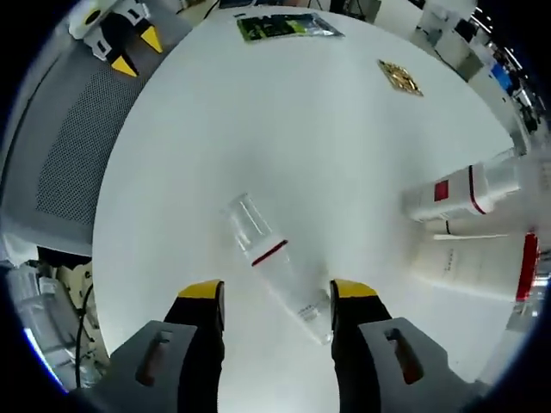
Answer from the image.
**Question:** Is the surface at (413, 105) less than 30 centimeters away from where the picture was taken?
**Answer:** yes

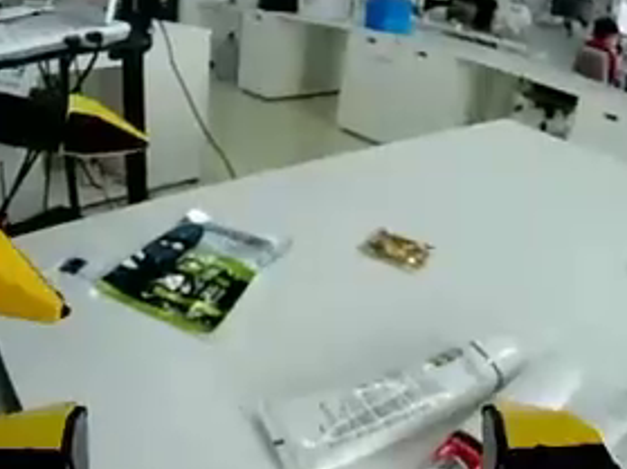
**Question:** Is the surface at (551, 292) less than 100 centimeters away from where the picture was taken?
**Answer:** yes

